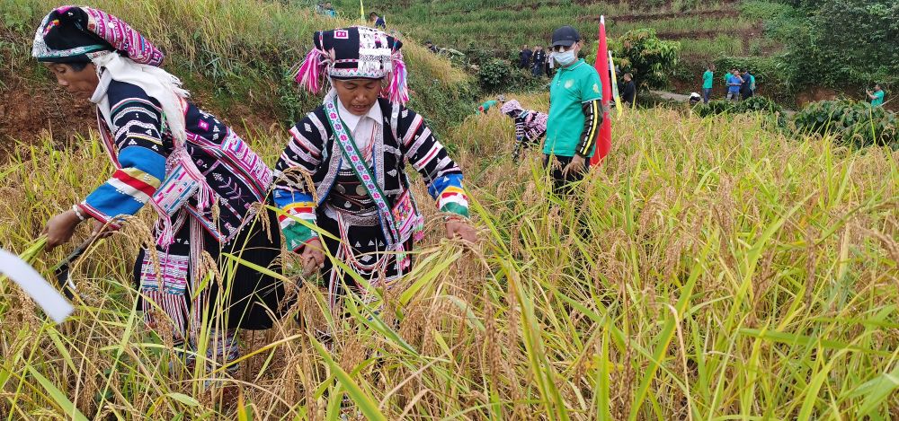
Operator: Less than 4.6 m between the lens and the colorful tassel at (398, 80)?
a) No
b) Yes
Robot: b
Operator: Less than 0.8 m between the lens and the striped embroidered sleeve at (129, 156)?
a) No
b) Yes
Robot: a
Operator: Less than 4 m between the lens and point (218, 173)?
a) Yes
b) No
Robot: a
